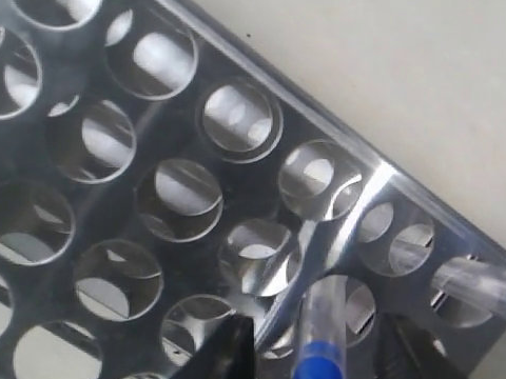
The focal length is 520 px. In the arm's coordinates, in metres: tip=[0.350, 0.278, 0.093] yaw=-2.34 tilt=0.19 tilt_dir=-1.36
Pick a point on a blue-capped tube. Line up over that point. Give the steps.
Blue-capped tube: at (320, 377)
Where the gripper would land: (319, 350)
Gap right in the picture ≈ -0.001 m
Gap up in the picture ≈ -0.001 m
Picture right, in the arm's axes = (cos(yaw), sin(yaw)) = (cos(-2.34), sin(-2.34)) = (-0.696, -0.718)
Picture up, in the arm's axes = (-sin(yaw), cos(yaw)) = (0.718, -0.696)
Move = gap right · picture right + gap up · picture up = -0.001 · (-0.696, -0.718) + (-0.001) · (0.718, -0.696) = (0.000, 0.001) m
New position = tip + move = (0.350, 0.278) + (0.000, 0.001) = (0.350, 0.279) m
Length of the move = √(0.000² + 0.001²) = 0.001 m
Lined up before moving (within 0.02 m)? 0.001 < 0.02, so yes
